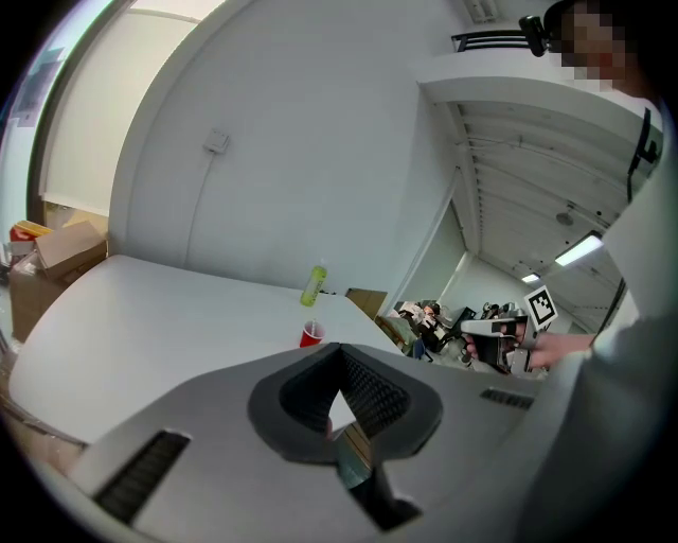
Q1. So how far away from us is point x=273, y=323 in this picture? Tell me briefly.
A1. Roughly 19.1 inches from the viewpoint.

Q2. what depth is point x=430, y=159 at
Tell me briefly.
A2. Roughly 44.9 inches.

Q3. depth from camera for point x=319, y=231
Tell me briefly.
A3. About 33.6 inches from the camera.

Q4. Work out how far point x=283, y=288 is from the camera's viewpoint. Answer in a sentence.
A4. The camera is 27.8 inches from point x=283, y=288.

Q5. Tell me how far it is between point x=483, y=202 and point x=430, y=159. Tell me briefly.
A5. Looks like 83.1 inches.

